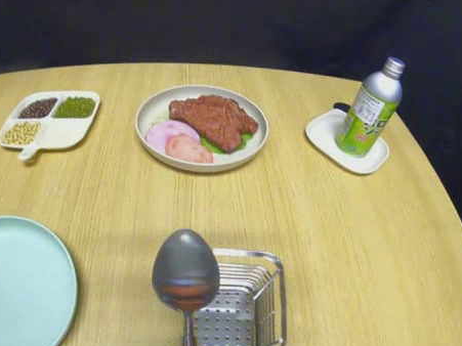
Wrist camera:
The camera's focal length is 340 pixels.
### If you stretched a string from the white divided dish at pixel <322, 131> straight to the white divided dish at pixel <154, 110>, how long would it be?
27.2 cm

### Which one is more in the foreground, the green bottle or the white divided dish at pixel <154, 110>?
The green bottle

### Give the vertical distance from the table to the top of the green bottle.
18.7 cm

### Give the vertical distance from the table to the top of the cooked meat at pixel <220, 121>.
3.9 cm

